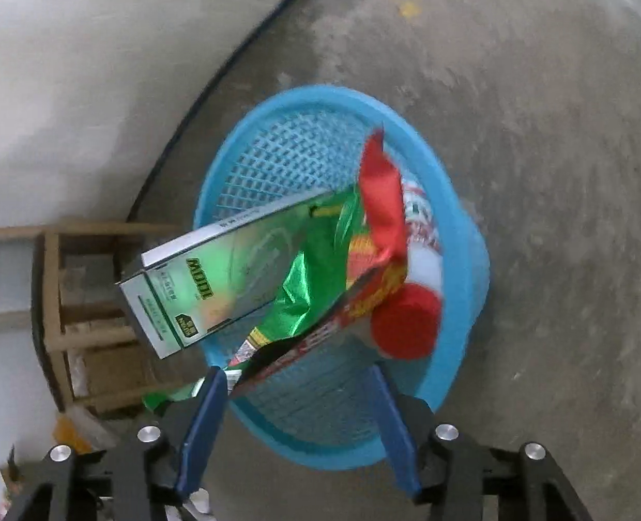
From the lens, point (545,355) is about 25.1 centimeters away.
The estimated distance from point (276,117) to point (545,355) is 32.2 centimeters.
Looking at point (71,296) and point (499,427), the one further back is point (71,296).
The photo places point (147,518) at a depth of 4.0 centimeters.
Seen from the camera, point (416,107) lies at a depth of 35.1 centimeters.
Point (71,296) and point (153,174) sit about 58.3 centimeters from each other.
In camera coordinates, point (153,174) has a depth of 100.6 centimeters.
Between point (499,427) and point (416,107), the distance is 38.4 centimeters.
